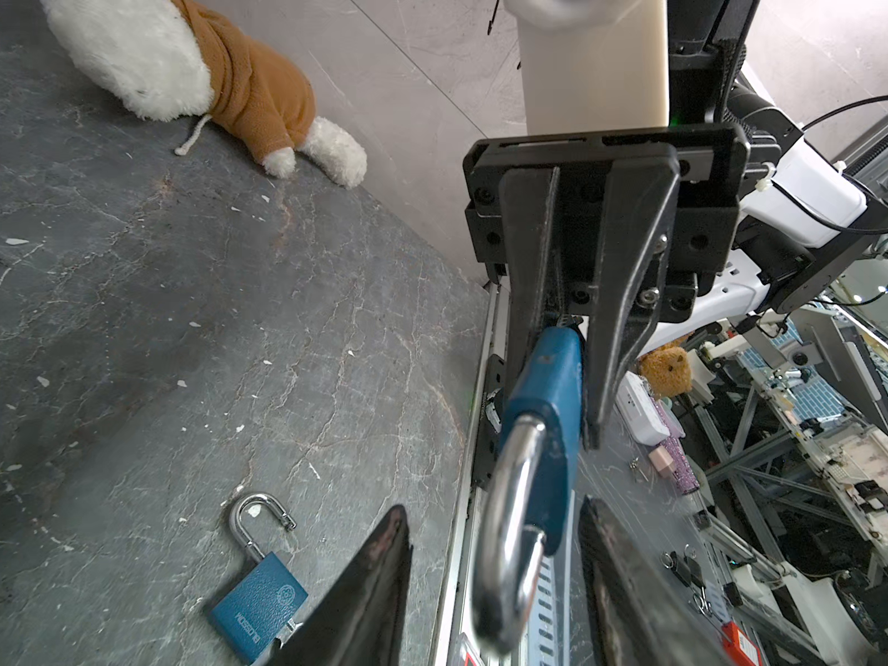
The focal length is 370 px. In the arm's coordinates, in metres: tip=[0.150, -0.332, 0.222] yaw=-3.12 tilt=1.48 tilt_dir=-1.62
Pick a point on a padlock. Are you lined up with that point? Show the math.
Padlock: pixel (253, 611)
Where the gripper would land if lowered vertically: (495, 531)
Gap right in the image ≈ -0.016 m
Gap up in the image ≈ 0.039 m, after correcting for the viewing angle (in raw pixels, the point is below the landing spot)
Image right, in the arm's axes = (cos(yaw), sin(yaw)) = (cos(-3.12), sin(-3.12)) = (-1.000, -0.022)
Image up, in the arm's axes = (-sin(yaw), cos(yaw)) = (0.022, -1.000)
Move = gap right × image right + gap up × image up = -0.016 × (-1.000, -0.022) + 0.039 × (0.022, -1.000) = (0.017, -0.039) m
New position = tip + move = (0.150, -0.332) + (0.017, -0.039) = (0.167, -0.371) m
Distance to move = √(0.017² + (-0.039)²) = 0.043 m
Lined up (within 0.02 m)? 0.043 ≥ 0.02, so no
